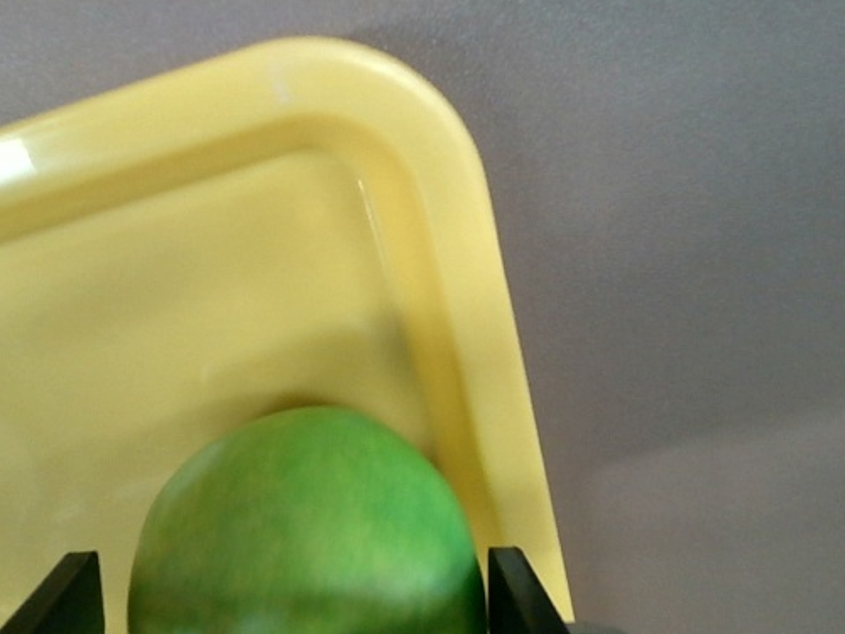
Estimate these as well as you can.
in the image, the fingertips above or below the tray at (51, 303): below
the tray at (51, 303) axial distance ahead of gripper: 14 millimetres
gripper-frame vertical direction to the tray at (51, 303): up
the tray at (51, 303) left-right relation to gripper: left
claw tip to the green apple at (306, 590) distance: 41 millimetres
